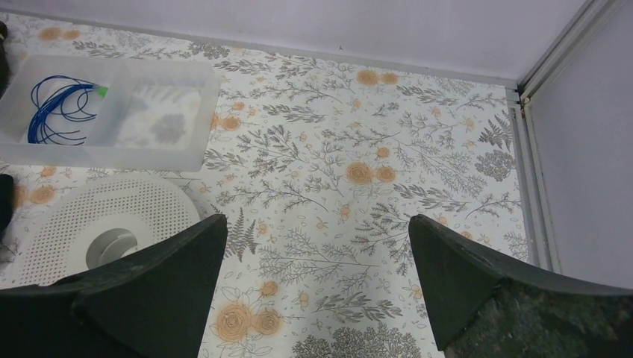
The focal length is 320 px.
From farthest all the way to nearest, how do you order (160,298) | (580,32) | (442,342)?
(580,32), (442,342), (160,298)

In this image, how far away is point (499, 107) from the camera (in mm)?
566

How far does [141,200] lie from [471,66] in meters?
0.60

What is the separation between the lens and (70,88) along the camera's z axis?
0.53m

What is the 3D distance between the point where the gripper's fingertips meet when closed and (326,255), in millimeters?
291

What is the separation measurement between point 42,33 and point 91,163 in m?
0.35

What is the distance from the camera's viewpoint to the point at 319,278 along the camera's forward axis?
0.41 m

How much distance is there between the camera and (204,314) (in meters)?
0.12

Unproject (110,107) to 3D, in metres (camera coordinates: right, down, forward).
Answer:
(-0.328, -0.119, 0.503)

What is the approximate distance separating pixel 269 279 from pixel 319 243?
81mm

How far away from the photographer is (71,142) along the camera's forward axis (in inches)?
19.41

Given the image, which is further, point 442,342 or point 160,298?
point 442,342

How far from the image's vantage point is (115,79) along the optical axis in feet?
1.70

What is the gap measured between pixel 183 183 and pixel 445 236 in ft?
1.43

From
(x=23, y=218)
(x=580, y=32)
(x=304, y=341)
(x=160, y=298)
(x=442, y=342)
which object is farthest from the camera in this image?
(x=580, y=32)

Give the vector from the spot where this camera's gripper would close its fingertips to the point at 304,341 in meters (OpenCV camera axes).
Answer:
(-0.017, 0.169, 0.231)

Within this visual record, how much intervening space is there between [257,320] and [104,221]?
21.2 centimetres

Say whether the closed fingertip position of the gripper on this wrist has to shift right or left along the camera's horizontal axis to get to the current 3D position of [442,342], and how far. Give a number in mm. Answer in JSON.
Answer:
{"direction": "right", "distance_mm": 43}

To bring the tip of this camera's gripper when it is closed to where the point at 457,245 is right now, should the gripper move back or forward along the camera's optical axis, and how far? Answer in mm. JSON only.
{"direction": "back", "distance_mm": 46}

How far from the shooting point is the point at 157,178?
15.77 inches

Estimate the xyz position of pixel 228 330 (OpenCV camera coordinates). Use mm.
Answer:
(-109, 176, 383)

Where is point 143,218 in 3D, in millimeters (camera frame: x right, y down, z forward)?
(-206, 41, 375)

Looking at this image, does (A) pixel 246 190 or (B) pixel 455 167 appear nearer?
(A) pixel 246 190

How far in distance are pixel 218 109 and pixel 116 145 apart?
166 millimetres

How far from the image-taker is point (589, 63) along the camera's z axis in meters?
0.47

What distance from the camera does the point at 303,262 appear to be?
0.42 meters

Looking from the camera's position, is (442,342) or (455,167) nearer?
(442,342)
